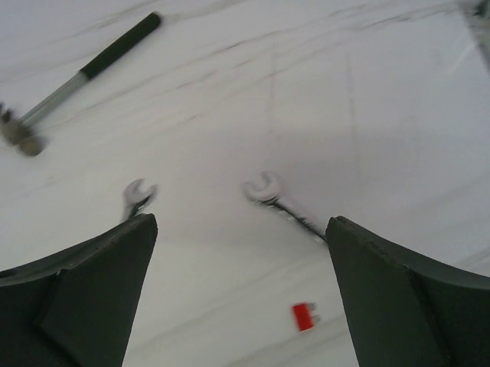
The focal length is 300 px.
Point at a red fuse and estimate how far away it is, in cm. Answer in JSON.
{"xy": [302, 310], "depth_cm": 24.3}
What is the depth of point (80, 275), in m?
0.082
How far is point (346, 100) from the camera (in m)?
0.342
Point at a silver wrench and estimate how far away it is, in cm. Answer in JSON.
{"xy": [136, 199], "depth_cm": 29.1}
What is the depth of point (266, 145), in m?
0.317
